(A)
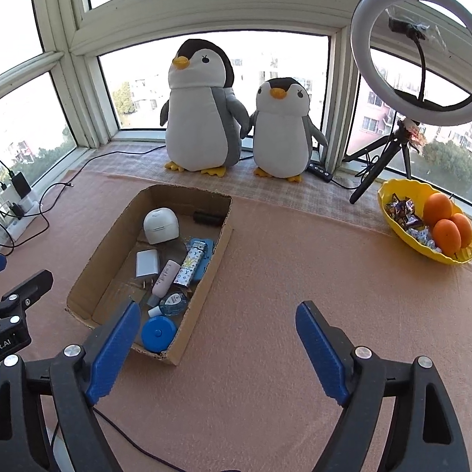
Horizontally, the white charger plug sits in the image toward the left.
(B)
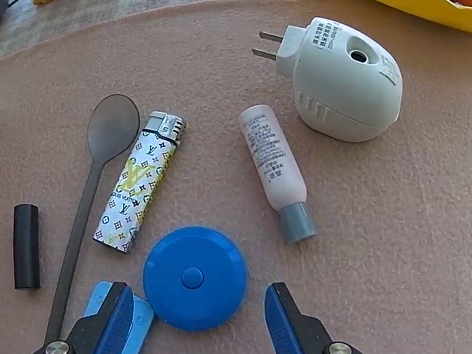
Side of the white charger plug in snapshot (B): right.
